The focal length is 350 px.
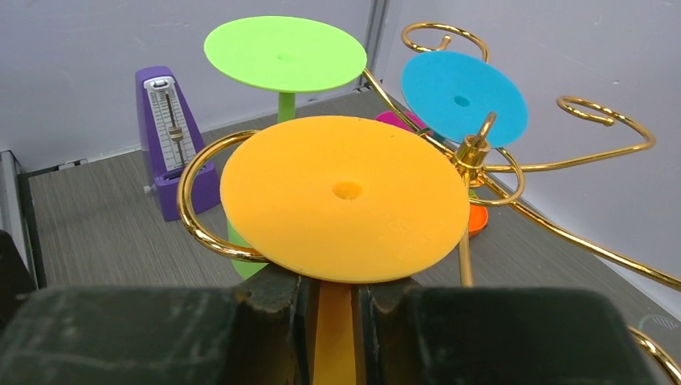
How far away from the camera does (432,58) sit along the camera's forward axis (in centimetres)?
20.7

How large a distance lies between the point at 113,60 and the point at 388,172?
0.624 meters

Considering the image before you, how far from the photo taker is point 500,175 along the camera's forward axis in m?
0.685

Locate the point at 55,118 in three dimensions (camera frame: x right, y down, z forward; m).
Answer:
(-0.470, -0.124, 0.562)

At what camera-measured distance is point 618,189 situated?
534 mm

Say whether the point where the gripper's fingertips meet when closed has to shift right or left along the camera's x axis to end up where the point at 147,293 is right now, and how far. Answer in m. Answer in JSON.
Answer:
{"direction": "left", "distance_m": 0.016}

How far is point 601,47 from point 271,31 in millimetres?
531

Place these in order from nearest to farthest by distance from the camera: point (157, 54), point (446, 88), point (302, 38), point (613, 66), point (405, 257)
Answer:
1. point (405, 257)
2. point (302, 38)
3. point (446, 88)
4. point (613, 66)
5. point (157, 54)

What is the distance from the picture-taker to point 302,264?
0.084 meters

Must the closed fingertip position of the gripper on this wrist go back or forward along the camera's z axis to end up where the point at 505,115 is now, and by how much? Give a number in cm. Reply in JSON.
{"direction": "forward", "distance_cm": 4.3}

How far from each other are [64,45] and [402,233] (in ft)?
2.094

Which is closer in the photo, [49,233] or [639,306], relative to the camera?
[49,233]

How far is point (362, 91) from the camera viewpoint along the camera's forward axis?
839 millimetres

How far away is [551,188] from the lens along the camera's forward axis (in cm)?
61.9

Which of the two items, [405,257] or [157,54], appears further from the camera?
[157,54]

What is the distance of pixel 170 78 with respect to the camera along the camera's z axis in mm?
412

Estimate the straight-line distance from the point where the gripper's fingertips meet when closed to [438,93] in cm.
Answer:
10.3

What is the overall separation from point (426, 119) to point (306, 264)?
0.414 ft

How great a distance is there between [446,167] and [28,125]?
0.696 meters

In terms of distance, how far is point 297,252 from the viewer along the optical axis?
0.284 ft

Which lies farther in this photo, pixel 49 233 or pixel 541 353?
pixel 49 233

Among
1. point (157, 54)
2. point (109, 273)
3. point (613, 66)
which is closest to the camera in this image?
point (109, 273)

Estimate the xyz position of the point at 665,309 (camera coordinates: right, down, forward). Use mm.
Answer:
(487, 174, 519)

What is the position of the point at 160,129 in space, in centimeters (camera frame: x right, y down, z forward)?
(-23.0, -8.1, 43.5)

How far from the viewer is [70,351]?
3.0 cm

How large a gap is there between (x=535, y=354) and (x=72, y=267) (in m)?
0.548

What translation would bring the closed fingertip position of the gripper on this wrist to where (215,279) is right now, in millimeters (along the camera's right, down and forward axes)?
(-162, 95, 301)
